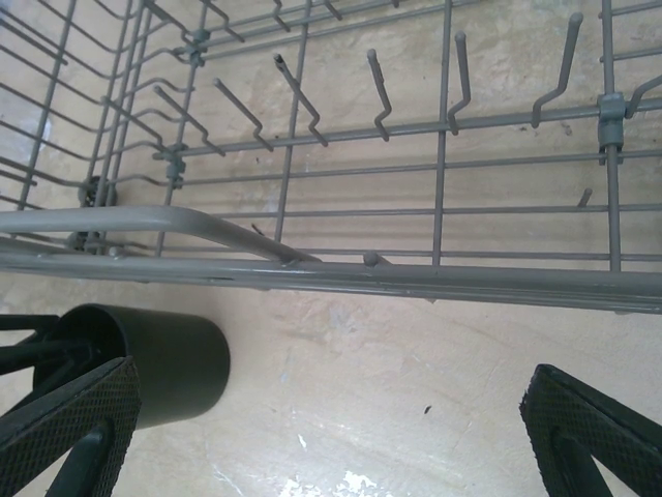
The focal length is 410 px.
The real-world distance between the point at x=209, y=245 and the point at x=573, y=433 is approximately 31.1cm.
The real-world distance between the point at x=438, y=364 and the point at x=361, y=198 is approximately 12.7cm.
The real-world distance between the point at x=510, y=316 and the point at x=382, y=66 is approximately 21.1cm.
